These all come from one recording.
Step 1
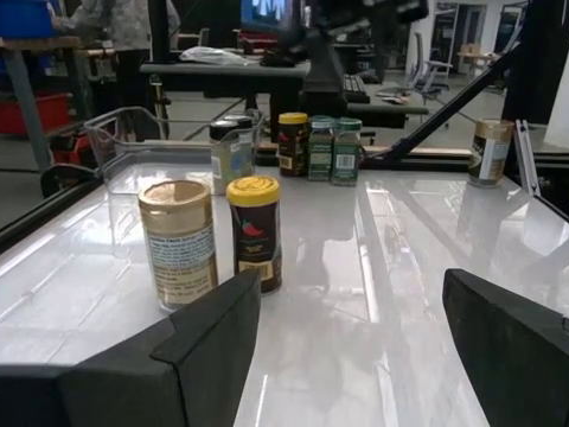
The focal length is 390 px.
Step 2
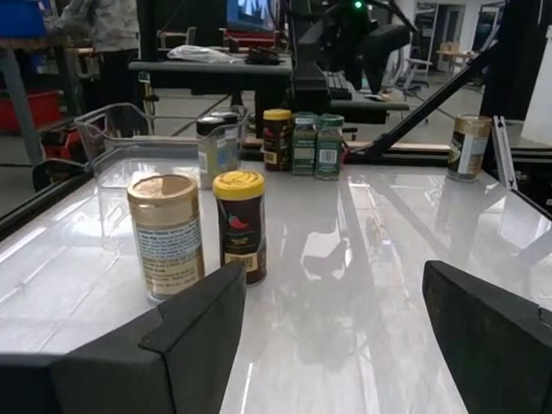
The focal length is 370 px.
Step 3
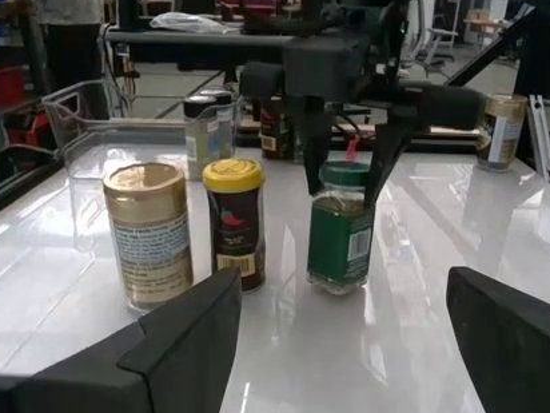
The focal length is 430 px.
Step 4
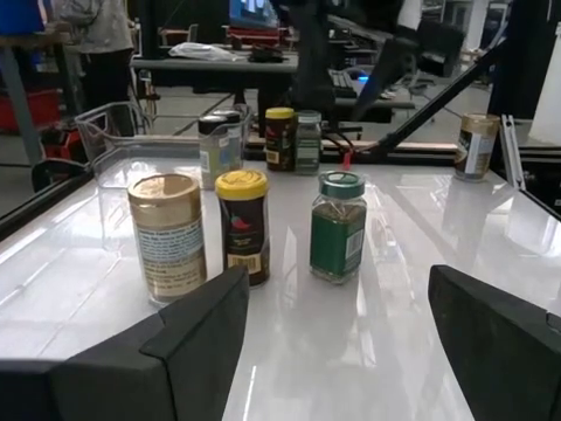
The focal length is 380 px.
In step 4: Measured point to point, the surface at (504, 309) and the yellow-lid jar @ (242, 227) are 29.0cm apart.
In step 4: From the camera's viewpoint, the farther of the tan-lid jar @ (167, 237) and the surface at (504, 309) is the tan-lid jar @ (167, 237).
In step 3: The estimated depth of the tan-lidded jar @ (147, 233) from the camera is 32.0cm.
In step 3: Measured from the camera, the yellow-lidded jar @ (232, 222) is 35.1cm away.
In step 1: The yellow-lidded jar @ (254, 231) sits 35.2cm from the camera.
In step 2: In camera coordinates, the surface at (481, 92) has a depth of 70.9cm.
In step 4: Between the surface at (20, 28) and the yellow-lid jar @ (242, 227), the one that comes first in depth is the yellow-lid jar @ (242, 227).
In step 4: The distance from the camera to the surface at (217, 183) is 34.5cm.
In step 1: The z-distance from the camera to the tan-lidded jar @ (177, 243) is 32.2cm.
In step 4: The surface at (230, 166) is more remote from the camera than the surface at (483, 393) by 53.9cm.
